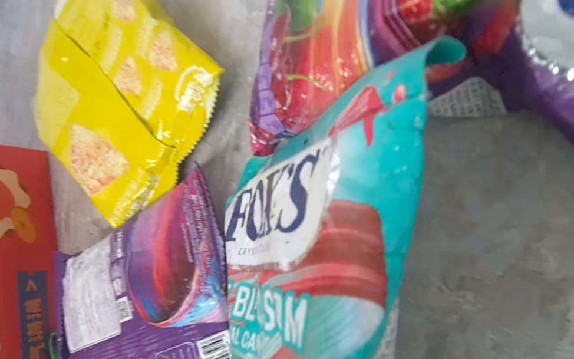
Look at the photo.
I'm wondering how far the surface at x=513, y=308 is from the surface at x=464, y=334. Measure in cm. Leave out the unit.
Answer:
2.0
Estimate depth: the surface at x=466, y=162. Measure in cm. Leave out the unit.
Answer:
14.1
Please give distance of the surface at x=466, y=162 from the surface at x=487, y=244. Measure in cm. Leave out the unit.
Answer:
2.9
At what distance from the camera does the surface at x=47, y=269 appear (cm)? Leave out the unit.
Answer:
33.2
